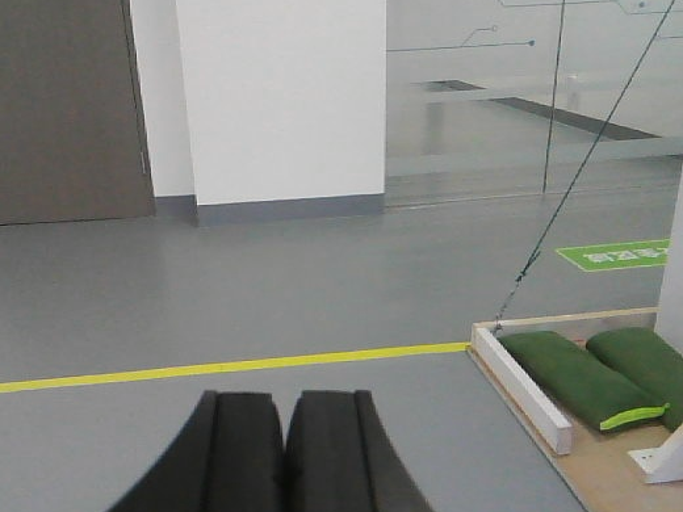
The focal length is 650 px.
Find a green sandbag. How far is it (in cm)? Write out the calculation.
Position in the image: (598, 394)
Opposite edges: (508, 336), (640, 422)
Size in the image = sqrt((640 - 508)^2 + (422 - 336)^2) = 158 px
Actual size: about 40.5 cm
Distance = focal length * actual size / size in the image = 650 * 40.5 / 158 = 166.6 cm
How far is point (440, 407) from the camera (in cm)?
167.9
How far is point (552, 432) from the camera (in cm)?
146.6
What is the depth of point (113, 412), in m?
1.732
